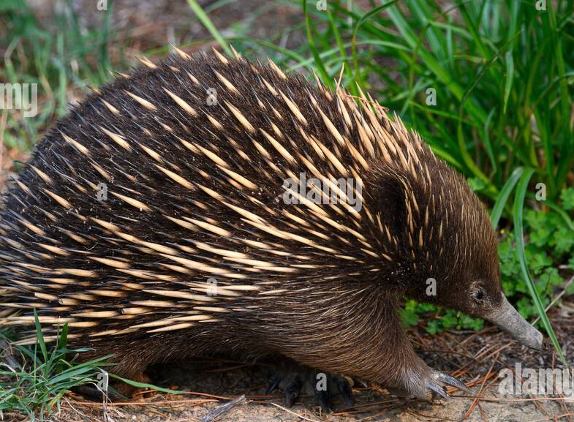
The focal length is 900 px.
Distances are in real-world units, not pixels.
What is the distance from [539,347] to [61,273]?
5.94ft

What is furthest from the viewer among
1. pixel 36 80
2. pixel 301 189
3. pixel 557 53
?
pixel 36 80

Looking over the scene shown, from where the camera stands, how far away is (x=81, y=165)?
318 centimetres

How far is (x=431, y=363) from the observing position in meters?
3.83

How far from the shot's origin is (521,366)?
3724 mm

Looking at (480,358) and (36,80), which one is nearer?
(480,358)

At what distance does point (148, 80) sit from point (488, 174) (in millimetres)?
1733

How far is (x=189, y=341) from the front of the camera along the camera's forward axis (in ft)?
11.1

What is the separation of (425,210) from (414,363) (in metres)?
0.66

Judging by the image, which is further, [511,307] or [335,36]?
[335,36]

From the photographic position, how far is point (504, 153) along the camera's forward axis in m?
4.16

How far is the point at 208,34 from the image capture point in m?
5.56

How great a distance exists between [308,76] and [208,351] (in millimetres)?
1627

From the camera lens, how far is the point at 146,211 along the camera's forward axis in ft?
10.1

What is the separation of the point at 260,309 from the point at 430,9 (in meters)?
1.88

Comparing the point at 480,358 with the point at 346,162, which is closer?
the point at 346,162

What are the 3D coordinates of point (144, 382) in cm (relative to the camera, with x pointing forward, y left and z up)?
(360, 57, -69)

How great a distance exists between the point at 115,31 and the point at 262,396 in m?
2.75

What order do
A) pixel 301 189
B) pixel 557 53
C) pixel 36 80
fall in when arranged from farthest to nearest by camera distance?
pixel 36 80 → pixel 557 53 → pixel 301 189

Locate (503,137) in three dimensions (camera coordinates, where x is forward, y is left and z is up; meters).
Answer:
(3.91, -0.95, 0.32)

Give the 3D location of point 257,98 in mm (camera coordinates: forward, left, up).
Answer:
(3172, 102, 397)

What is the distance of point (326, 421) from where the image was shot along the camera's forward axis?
3.46 meters

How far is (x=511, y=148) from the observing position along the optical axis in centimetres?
396
